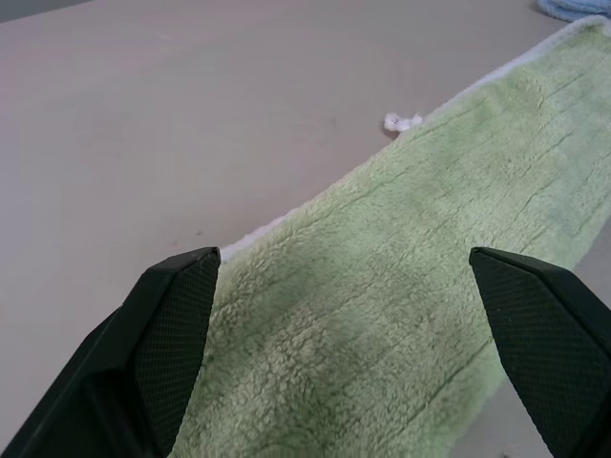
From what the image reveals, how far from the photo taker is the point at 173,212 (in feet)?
0.58

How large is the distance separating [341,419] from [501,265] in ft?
0.20

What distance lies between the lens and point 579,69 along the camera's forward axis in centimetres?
22.1

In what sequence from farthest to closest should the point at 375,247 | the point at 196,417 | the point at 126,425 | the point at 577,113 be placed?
the point at 577,113 → the point at 375,247 → the point at 196,417 → the point at 126,425

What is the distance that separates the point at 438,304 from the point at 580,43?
22.1 cm

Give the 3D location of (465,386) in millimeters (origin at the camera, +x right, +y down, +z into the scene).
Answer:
(51, 50, 119)

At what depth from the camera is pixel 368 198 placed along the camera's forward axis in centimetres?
15.2

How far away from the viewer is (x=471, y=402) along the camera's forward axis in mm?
119

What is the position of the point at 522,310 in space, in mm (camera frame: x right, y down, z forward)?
(46, 17, 80)

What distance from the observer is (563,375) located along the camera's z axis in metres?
0.07

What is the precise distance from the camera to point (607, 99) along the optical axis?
21.3cm

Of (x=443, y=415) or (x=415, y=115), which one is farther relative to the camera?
(x=415, y=115)

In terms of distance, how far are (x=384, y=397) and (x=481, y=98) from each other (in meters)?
0.16

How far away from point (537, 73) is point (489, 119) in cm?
5.6

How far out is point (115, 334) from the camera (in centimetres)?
6.1

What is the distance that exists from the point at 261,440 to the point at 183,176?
0.432 feet

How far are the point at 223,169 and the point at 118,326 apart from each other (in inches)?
5.48

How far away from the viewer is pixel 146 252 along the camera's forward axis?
16.2cm

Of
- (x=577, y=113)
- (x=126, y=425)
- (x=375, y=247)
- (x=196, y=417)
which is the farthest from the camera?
(x=577, y=113)

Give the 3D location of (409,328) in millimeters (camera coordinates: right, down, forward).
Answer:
(34, 33, 125)

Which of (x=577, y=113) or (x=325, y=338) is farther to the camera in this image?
(x=577, y=113)

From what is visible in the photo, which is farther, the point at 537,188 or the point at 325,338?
the point at 537,188

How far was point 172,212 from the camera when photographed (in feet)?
0.58
